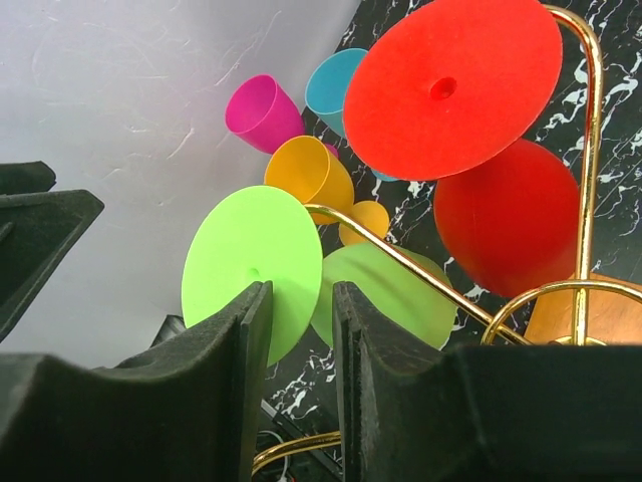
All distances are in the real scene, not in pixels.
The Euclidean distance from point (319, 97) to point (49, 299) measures 17.5 inches.
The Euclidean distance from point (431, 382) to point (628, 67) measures 21.5 inches.
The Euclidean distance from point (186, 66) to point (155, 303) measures 14.6 inches.
